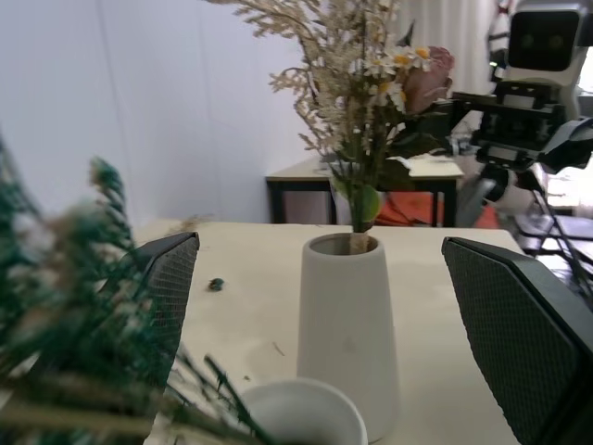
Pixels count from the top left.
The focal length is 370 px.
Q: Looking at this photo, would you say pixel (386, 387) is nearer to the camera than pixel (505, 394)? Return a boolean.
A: false
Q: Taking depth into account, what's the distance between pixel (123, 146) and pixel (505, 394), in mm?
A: 828 millimeters
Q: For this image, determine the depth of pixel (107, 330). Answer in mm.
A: 62 millimeters
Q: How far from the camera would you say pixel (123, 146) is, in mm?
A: 766 millimeters
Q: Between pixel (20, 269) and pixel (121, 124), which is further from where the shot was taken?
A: pixel (121, 124)
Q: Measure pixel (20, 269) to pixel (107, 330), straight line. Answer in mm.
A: 25 millimeters
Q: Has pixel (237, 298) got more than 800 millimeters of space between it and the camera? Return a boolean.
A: false
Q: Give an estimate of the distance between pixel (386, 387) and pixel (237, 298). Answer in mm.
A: 294 millimeters
